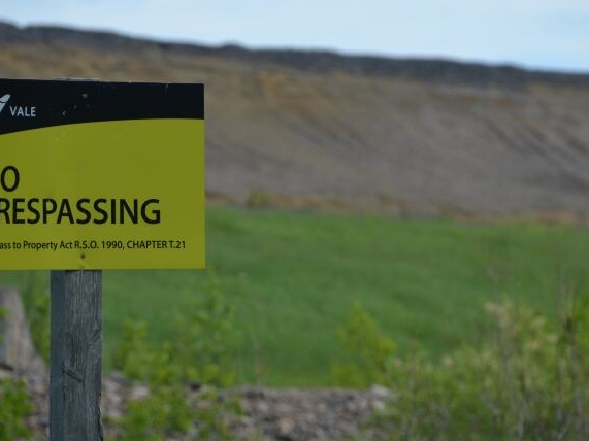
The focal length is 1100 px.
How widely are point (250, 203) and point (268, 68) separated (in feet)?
50.9

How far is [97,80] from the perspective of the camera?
383 centimetres

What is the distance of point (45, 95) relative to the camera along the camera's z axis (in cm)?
379

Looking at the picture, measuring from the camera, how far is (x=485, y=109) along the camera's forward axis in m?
51.9

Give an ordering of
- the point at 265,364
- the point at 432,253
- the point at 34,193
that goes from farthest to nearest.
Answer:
the point at 432,253, the point at 265,364, the point at 34,193

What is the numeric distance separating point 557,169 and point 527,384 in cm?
4064

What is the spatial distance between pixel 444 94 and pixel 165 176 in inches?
1951

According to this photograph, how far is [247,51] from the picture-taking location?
51284mm

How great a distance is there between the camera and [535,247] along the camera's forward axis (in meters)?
27.1

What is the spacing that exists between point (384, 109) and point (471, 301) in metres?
30.5

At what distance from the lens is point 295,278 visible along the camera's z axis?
20.7 meters

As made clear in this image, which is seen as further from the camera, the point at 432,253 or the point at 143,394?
the point at 432,253

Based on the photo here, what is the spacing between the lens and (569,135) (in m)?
51.3

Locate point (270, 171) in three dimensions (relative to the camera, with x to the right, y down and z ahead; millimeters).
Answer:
(-884, -1827, 41187)

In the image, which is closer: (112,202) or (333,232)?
(112,202)

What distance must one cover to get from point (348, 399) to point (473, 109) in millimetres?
42605

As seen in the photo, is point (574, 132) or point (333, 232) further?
point (574, 132)

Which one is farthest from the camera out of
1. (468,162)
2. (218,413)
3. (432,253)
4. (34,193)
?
(468,162)

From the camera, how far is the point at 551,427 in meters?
8.01

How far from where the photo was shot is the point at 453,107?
5151cm

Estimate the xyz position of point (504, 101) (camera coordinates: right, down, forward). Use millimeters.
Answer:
(10065, -5698, 52895)

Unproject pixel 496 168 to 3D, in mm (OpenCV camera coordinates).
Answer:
(8606, -2217, 47071)

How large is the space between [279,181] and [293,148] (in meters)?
3.97
